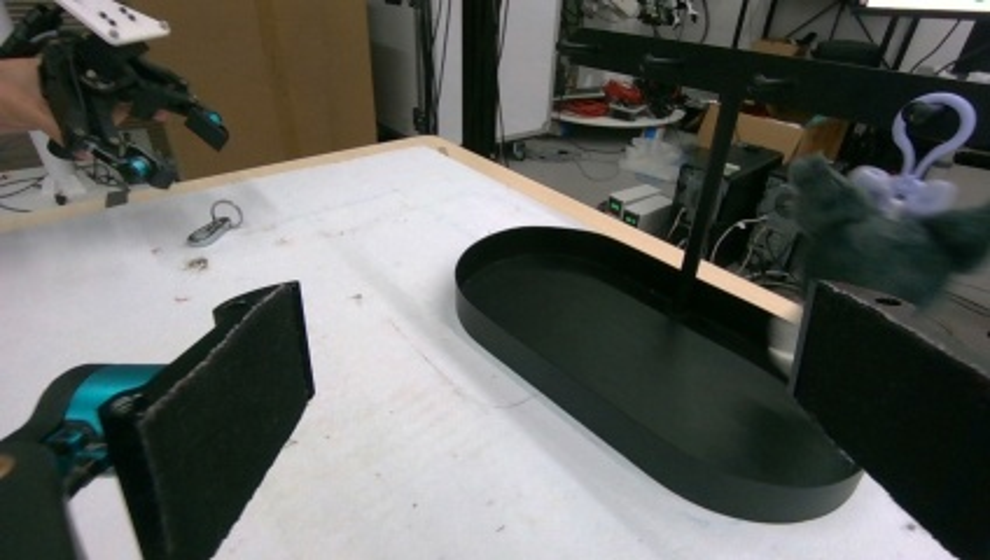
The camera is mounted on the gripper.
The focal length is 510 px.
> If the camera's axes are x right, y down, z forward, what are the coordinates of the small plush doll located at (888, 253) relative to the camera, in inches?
(7.3, -0.5, 9.3)
